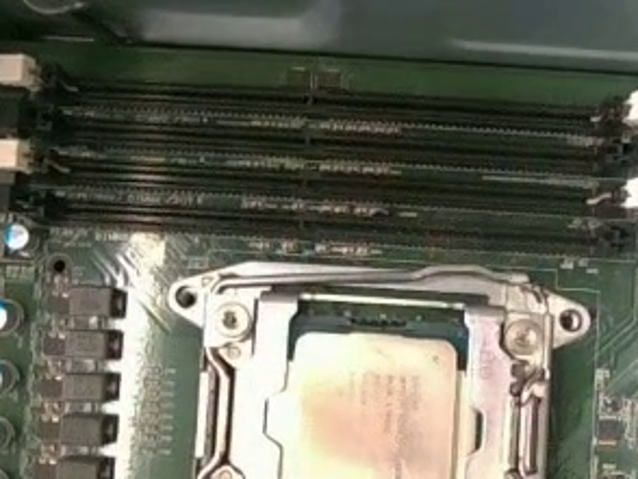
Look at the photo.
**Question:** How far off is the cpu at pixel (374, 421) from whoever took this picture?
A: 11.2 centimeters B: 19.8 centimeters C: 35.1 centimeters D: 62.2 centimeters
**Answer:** B: 19.8 centimeters

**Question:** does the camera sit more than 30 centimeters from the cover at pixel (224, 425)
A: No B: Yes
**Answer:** A: No

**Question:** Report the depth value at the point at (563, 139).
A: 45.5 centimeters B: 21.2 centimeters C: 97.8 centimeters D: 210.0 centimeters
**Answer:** B: 21.2 centimeters

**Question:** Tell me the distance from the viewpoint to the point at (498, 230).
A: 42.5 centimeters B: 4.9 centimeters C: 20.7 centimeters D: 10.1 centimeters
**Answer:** C: 20.7 centimeters

